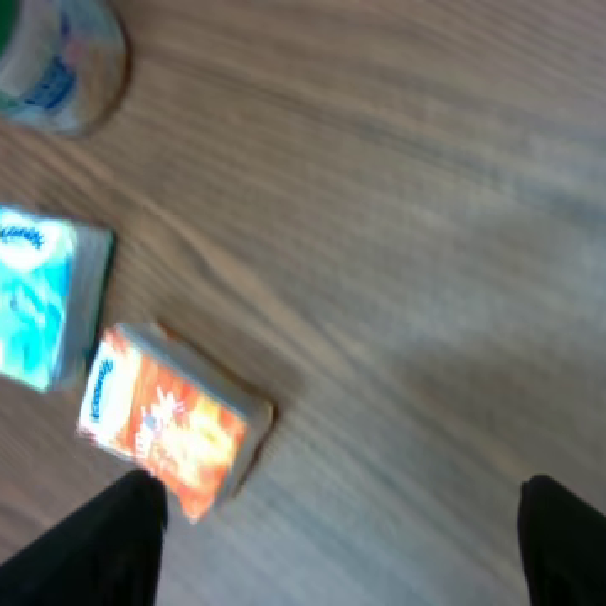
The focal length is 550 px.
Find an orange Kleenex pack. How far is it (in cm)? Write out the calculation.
Position in the image: (174, 414)
Opposite edges: (134, 460), (206, 360)
Apparent size = √((206 - 134)² + (460 - 360)²) = 123 px
Actual size ≈ 4.8 cm
Distance = focal length · actual size / apparent size = 550 · 4.8 / 123 = 21.5 cm
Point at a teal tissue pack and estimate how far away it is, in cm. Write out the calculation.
Position in the image: (42, 266)
Opposite edges: (19, 381), (50, 218)
Apparent size = √((50 - 19)² + (381 - 218)²) = 166 px
Actual size ≈ 7.4 cm
Distance = focal length · actual size / apparent size = 550 · 7.4 / 166 = 24.5 cm
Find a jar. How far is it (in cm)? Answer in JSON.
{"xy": [19, 59], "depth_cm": 20.0}
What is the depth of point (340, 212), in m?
0.224
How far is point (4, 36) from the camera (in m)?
0.191
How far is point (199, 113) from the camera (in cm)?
24.2
